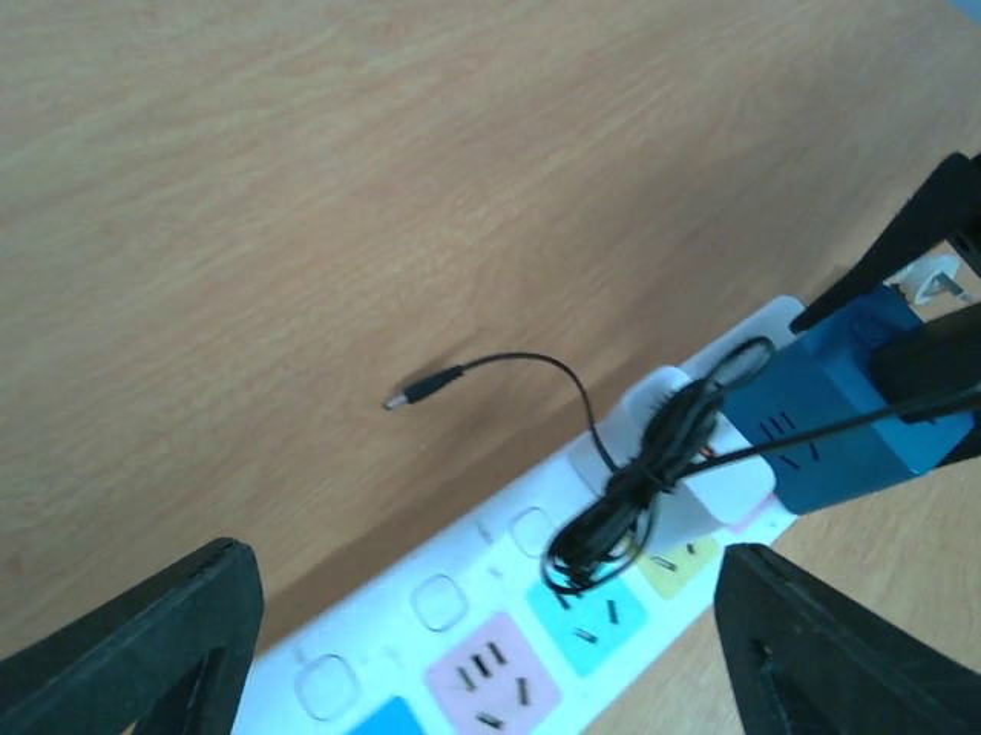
To point straight at the pink outlet near (492, 688), the robot's hand shifts in its camera picture down.
Only counting the approach direction, the pink outlet near (492, 688) is forward of the fingertip plane by 6.5 centimetres.
